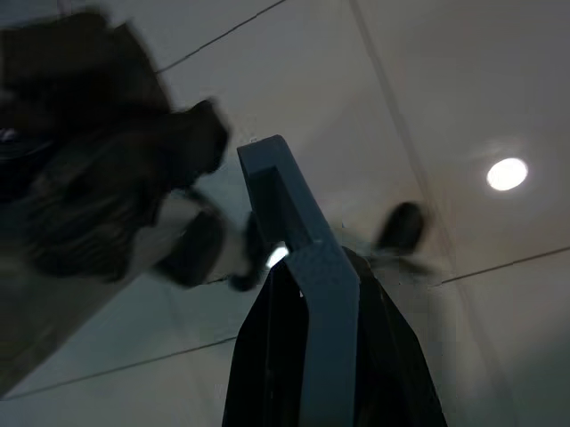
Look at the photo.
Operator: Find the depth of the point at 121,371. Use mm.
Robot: I'd say 790 mm.
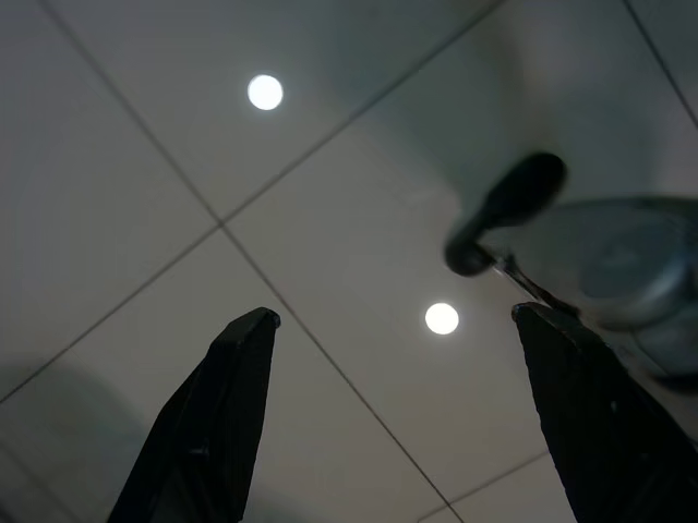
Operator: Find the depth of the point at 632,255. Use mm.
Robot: I'd say 238 mm.
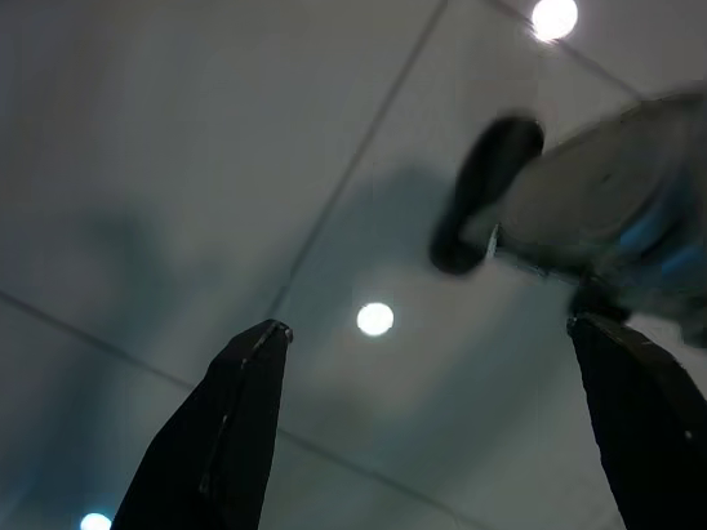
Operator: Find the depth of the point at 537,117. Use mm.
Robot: I'd say 560 mm.
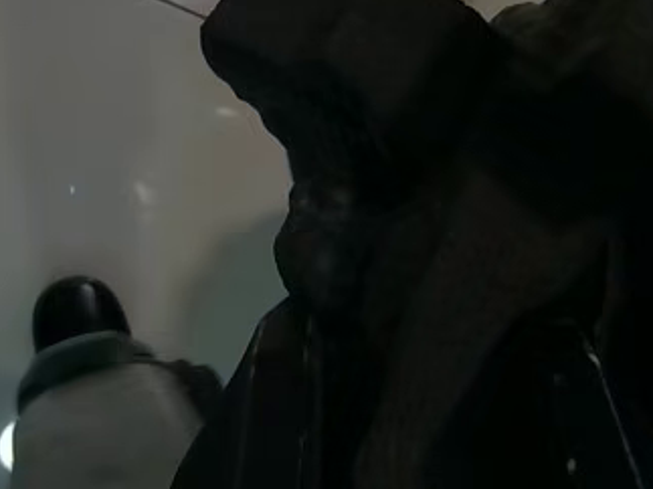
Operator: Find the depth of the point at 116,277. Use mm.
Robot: I'd say 586 mm.
